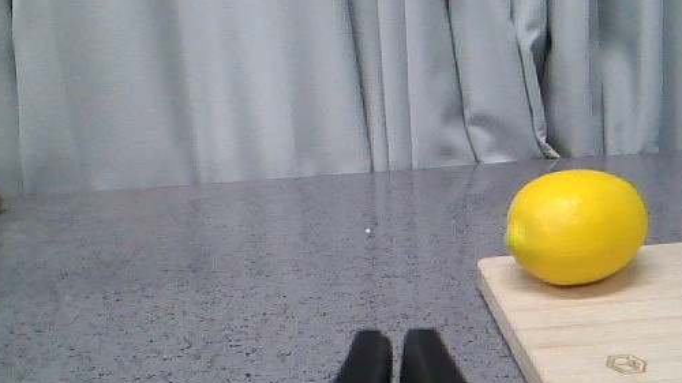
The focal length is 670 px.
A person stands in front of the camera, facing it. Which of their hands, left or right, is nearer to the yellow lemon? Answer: left
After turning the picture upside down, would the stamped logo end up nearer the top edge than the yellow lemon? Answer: yes
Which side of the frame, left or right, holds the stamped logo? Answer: right
